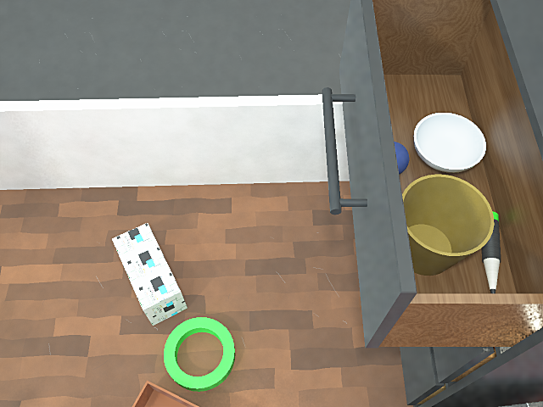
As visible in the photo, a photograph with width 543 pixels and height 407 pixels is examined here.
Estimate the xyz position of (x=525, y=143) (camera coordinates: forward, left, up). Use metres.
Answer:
(0.504, -0.249, 0.059)

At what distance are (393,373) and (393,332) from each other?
39.8 centimetres

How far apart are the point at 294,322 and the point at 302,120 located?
0.33 metres

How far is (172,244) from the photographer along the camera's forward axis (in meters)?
0.92

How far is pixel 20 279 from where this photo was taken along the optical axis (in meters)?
0.89

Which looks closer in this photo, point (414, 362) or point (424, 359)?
point (424, 359)

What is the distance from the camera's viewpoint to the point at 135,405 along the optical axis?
73.7 centimetres

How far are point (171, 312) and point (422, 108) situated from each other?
1.649 feet

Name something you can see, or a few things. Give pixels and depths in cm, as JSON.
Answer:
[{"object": "box", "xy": [149, 274], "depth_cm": 80.8}, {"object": "cup", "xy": [445, 222], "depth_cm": 54.1}]

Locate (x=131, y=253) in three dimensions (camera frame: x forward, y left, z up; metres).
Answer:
(0.826, 0.226, -0.080)

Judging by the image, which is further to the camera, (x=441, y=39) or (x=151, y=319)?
(x=151, y=319)

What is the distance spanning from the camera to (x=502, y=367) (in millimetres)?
499

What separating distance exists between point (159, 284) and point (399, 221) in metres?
0.50

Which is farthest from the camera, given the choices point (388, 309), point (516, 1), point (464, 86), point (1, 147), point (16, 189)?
point (16, 189)

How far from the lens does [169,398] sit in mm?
787

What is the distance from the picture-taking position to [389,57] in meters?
0.65

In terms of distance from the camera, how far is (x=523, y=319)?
1.387ft

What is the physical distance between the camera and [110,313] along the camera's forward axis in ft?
2.81
